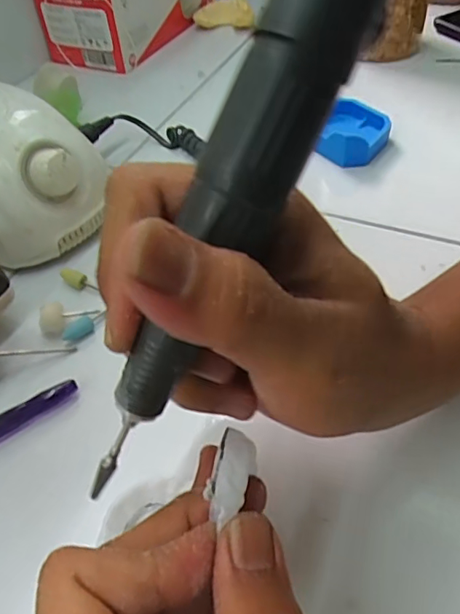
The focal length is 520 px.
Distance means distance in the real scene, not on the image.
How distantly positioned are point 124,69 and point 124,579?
1.706ft

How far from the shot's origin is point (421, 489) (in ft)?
0.79

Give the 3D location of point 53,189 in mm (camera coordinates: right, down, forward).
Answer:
(-109, -73, 316)

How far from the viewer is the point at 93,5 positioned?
1.629 ft

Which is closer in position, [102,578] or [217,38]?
[102,578]

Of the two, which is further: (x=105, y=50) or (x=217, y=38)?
(x=217, y=38)

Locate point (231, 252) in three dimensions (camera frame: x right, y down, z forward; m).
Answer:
(0.000, -0.014, 0.130)

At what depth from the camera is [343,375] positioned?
0.15 m

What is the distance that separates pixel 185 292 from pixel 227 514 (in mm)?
80

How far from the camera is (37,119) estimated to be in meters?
0.33

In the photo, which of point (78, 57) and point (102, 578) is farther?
point (78, 57)

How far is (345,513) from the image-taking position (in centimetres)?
23.0

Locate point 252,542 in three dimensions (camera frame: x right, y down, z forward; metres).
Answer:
(0.007, 0.069, 0.154)

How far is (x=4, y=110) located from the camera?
0.33 meters

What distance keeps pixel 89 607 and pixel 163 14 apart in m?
0.58

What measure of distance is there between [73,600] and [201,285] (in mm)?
88

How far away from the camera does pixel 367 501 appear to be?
23.4 cm

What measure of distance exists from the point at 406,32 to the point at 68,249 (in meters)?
0.40

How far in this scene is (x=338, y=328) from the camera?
148 mm

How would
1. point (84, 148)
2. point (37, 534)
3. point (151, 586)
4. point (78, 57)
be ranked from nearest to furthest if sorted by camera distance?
point (151, 586) < point (37, 534) < point (84, 148) < point (78, 57)

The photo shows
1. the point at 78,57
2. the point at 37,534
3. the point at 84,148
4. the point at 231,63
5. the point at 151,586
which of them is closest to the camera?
the point at 151,586

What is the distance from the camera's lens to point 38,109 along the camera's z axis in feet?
1.10
